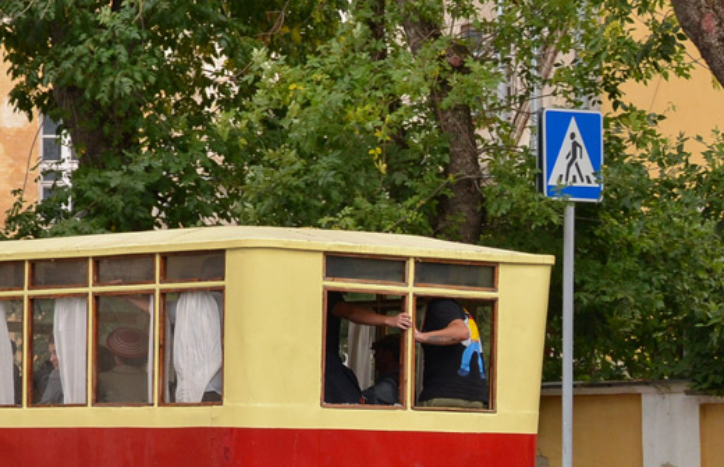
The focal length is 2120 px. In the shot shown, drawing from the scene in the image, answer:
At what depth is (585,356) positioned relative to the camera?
20.1m

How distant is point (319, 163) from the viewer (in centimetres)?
1804

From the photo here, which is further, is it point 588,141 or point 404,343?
point 588,141

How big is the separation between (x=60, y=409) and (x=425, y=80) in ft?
18.1

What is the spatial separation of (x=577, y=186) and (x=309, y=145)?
2.19 metres

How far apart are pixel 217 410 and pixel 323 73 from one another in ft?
19.6

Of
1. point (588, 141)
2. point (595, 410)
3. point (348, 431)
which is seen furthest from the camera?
point (595, 410)

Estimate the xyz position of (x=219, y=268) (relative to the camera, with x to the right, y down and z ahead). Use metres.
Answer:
(-0.79, 0.19, 11.71)

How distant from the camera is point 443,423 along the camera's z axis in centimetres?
1227

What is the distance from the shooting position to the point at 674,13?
17480mm

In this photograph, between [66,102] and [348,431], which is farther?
[66,102]

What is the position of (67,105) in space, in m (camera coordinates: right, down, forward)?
(-2.67, -1.17, 19.20)

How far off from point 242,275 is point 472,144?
6948 millimetres

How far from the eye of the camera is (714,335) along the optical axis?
61.7 ft

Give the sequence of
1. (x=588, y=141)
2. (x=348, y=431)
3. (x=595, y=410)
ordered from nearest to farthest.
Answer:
(x=348, y=431)
(x=588, y=141)
(x=595, y=410)

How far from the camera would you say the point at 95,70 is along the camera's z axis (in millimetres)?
17936

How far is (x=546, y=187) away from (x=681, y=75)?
2377 mm

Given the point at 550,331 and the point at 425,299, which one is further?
the point at 550,331

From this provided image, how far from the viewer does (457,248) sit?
41.1ft

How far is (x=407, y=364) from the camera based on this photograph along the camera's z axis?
40.2ft

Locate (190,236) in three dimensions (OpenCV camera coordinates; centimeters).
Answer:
(-97, 1, 1192)

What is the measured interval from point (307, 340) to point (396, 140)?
717cm

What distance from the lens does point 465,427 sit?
40.6ft
